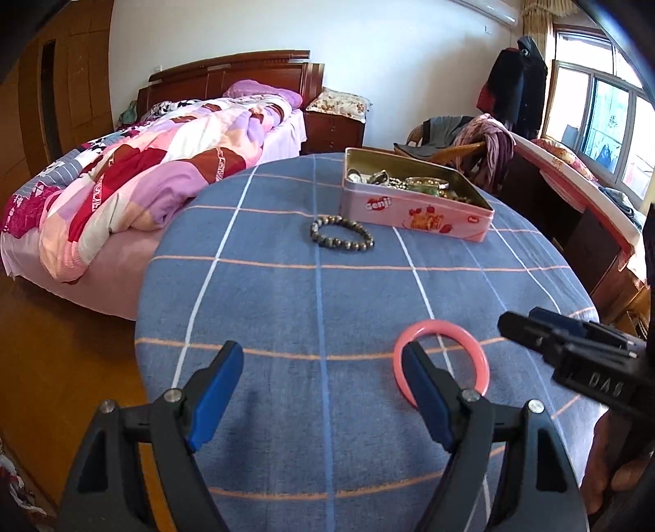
Query: Tell me how far into the scene point x=314, y=106 sits, measured from the camera. (in centimeters)
Result: 174.5 centimeters
Query: Please tell me the depth of the table near x=287, y=295 as seen from the camera. (in centimeters)
Result: 19.2 centimeters
Query: Please give distance of the table near x=287, y=295 from point x=154, y=370. (in centimeters)
Result: 11.3 centimeters
Query: Which is nearer to the camera, would you say: point x=154, y=370 or point x=488, y=112?
Result: Point x=154, y=370
Query: Compute the depth of point x=394, y=412 in camera coordinates. (in centimeters)
Result: 13.0 centimeters
Query: How far away from the viewer does point x=296, y=124 sit in centimeters?
Result: 158.2 centimeters
Query: How far from the camera would you say point x=251, y=465 is in centimeters?
Result: 9.9 centimeters
Query: How much distance separates the camera from point x=450, y=408 in centimeters?
Result: 6.6 centimeters
